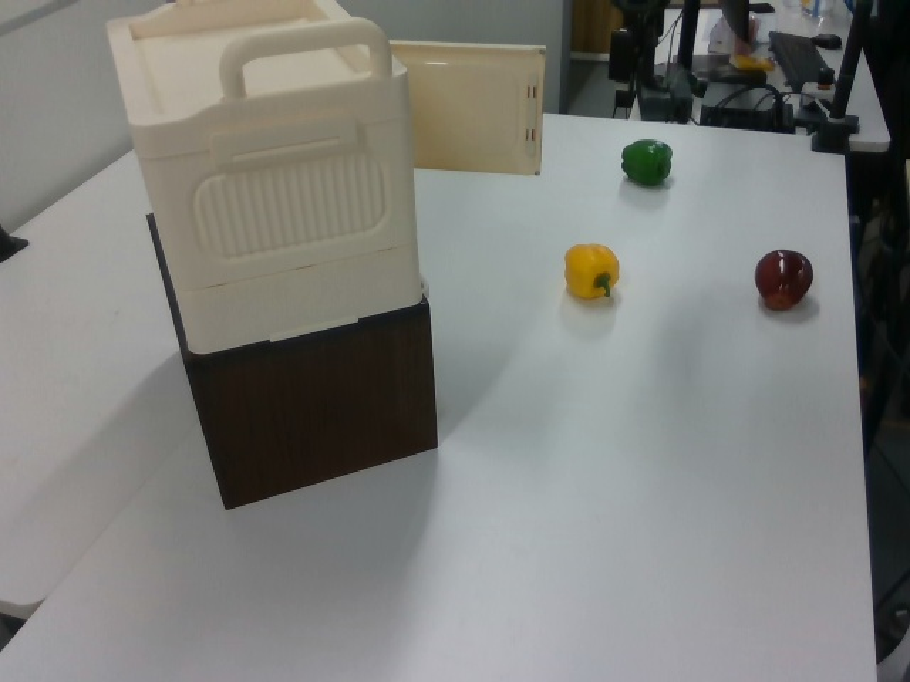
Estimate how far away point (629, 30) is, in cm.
103.9
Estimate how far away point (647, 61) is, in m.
1.154
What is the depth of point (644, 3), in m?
1.028
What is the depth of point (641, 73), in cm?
116.8
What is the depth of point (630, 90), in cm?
108.9
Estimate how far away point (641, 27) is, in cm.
105.8
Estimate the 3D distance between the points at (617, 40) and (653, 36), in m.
0.100
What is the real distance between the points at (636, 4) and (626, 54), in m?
0.058
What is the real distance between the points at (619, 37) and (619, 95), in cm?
8.1
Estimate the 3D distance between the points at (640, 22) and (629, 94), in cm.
8.8
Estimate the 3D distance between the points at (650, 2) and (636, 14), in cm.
2.1
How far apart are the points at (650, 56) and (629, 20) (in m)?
0.113
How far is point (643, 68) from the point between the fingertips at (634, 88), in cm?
4.4
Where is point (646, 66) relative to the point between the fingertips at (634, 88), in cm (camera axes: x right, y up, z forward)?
1.9, 3.6, 1.9
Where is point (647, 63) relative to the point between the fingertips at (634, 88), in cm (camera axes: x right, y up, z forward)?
2.0, 3.9, 1.6
